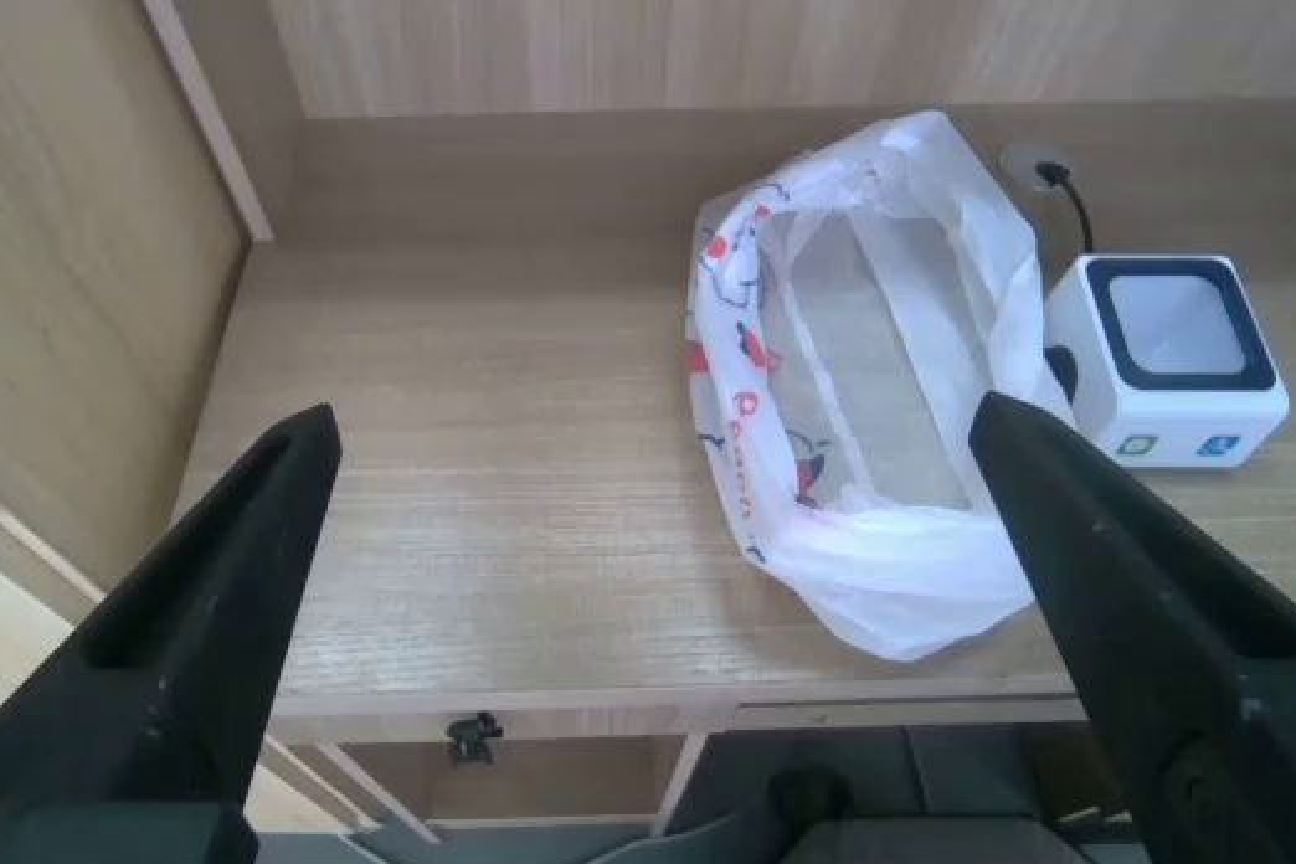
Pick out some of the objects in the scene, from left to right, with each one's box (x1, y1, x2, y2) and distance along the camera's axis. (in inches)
1. wooden drawer: [293, 735, 705, 842], 38.0 in
2. white plastic bag: [688, 112, 1073, 660], 21.5 in
3. white cube device: [1045, 256, 1289, 469], 17.8 in

